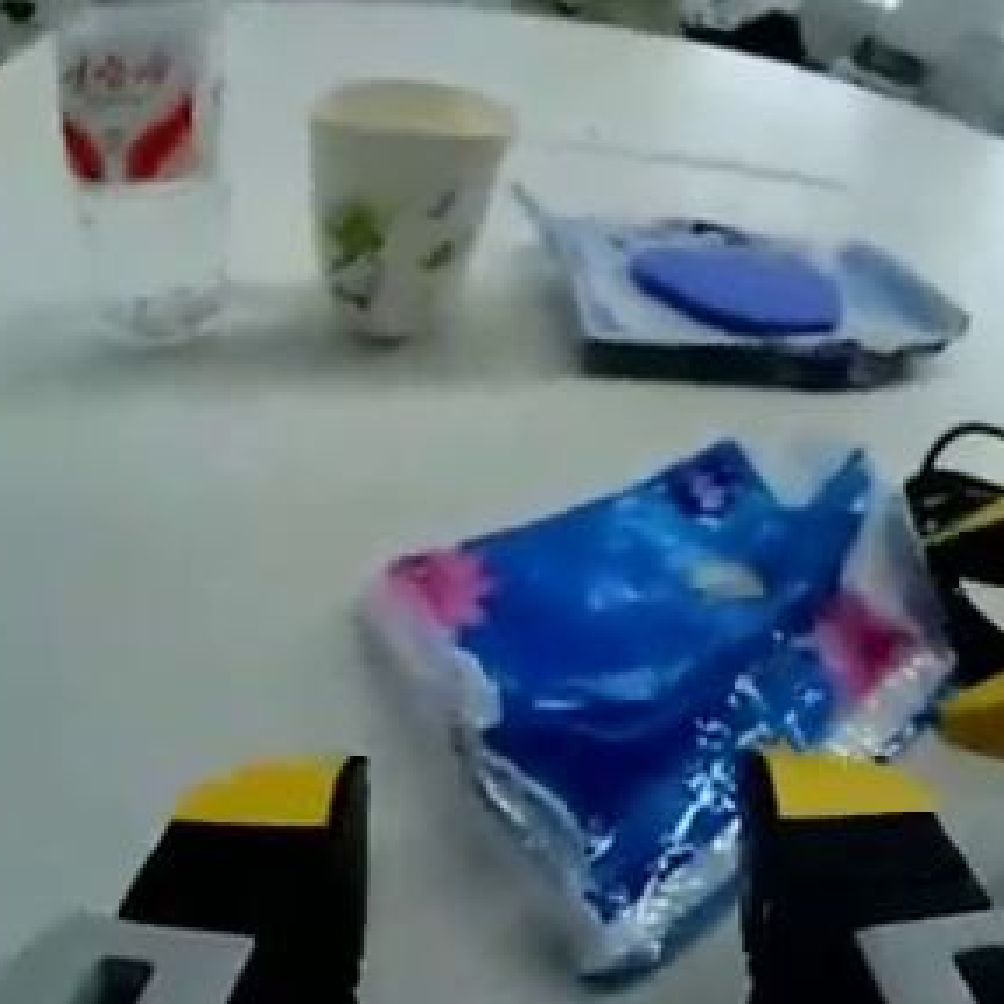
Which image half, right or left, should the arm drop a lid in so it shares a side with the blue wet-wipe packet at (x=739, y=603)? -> right
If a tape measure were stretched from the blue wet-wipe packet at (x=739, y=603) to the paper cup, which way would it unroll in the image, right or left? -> left
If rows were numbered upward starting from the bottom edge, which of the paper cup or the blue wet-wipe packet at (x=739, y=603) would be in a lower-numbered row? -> the blue wet-wipe packet
